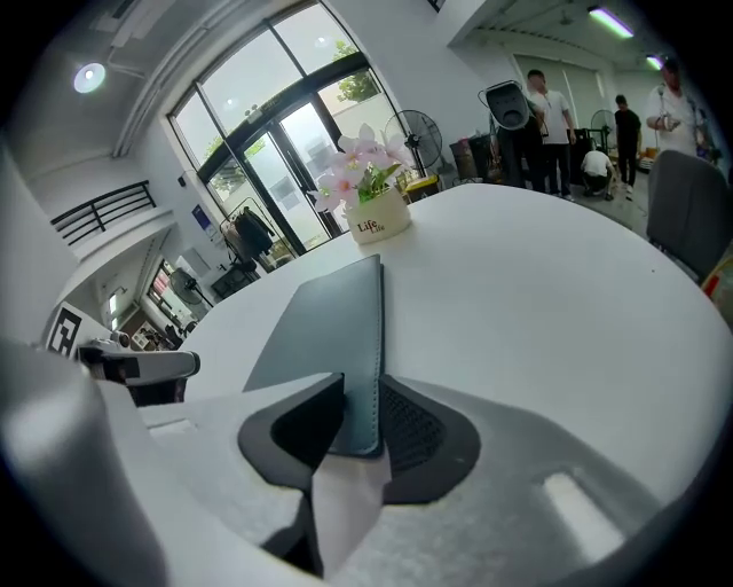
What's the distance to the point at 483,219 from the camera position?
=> About 217 millimeters
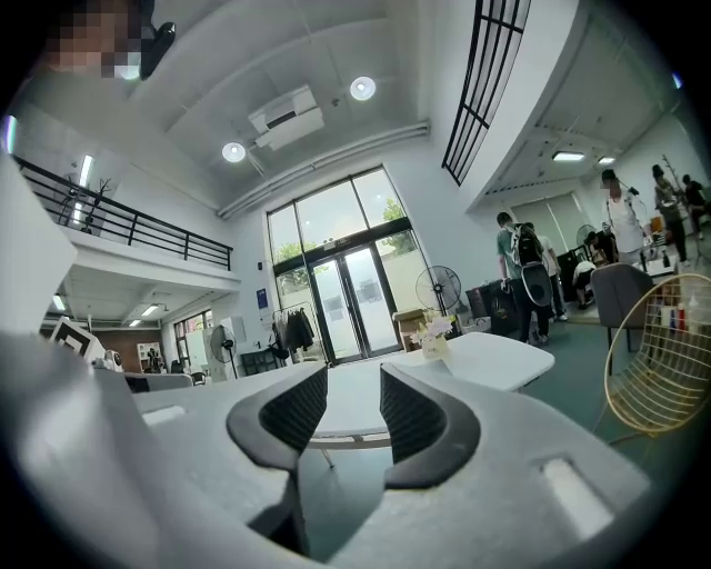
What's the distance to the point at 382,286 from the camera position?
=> About 3510 millimeters
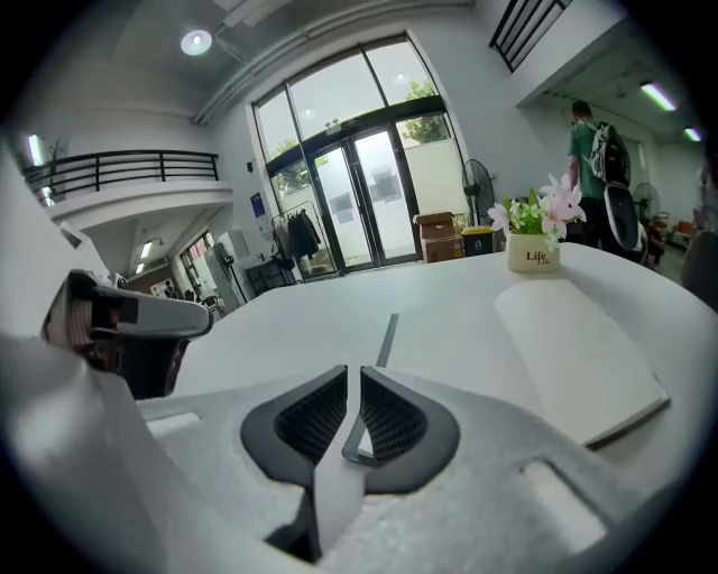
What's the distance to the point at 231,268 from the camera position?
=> About 2926 millimeters
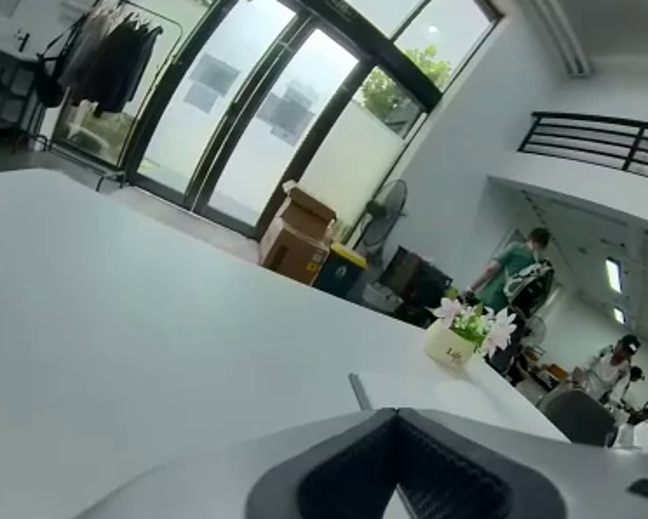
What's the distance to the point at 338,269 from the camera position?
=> About 2454 millimeters
